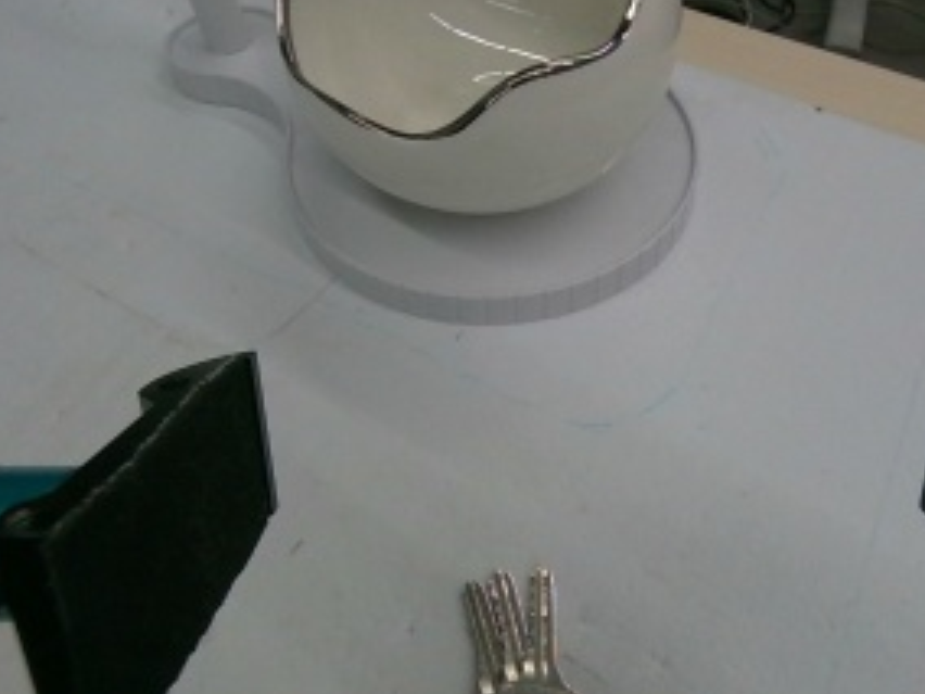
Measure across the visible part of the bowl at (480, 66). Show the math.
Physical size ≈ 11.7 cm
Opposite edges: (294, 87), (666, 87)
Apparent size = 666 − 294 = 372 px
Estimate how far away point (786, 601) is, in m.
0.201
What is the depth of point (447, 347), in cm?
24.9
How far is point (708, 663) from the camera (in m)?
0.191
